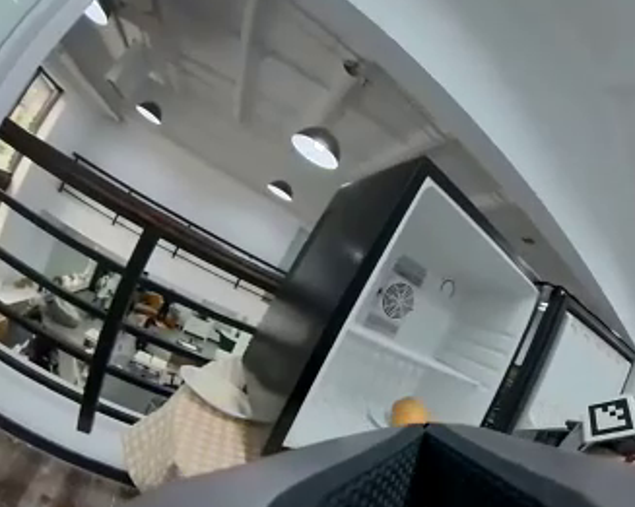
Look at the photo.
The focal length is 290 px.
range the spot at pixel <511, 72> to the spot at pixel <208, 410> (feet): 7.0
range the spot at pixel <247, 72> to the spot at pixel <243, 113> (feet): 2.9
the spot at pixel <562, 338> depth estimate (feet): 1.4
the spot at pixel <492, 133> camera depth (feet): 4.5
